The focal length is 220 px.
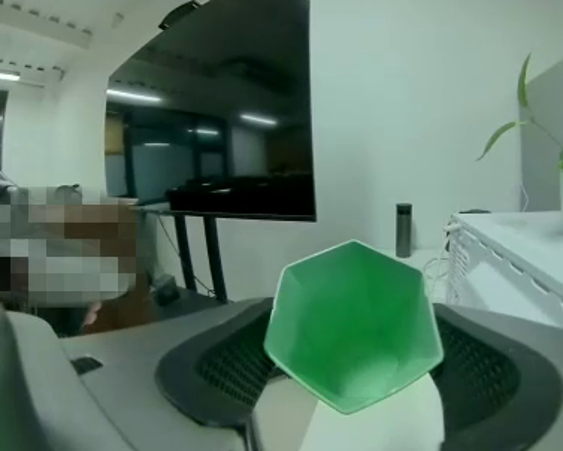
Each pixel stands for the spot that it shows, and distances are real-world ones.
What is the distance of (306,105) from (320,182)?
61.4 centimetres

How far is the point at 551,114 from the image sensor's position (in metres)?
0.332

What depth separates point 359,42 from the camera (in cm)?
80.0

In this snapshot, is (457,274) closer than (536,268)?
No

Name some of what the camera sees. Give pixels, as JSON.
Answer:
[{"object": "green cup", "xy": [353, 329]}]

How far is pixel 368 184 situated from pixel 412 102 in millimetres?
421

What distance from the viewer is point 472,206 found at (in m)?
0.726

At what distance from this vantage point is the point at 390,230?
0.923 m

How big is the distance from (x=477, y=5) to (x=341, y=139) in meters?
0.975

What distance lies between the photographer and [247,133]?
1.771 feet

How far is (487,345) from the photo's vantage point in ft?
0.145

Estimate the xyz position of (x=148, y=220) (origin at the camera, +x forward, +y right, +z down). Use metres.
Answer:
(1.738, -1.023, -0.019)

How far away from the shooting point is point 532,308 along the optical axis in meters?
0.117

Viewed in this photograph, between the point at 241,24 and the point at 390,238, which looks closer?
the point at 241,24

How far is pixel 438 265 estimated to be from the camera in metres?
0.669

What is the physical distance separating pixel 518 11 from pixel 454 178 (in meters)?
0.956

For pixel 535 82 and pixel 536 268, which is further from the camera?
pixel 535 82

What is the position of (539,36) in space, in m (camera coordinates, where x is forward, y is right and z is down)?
(0.356, 1.112, -0.865)
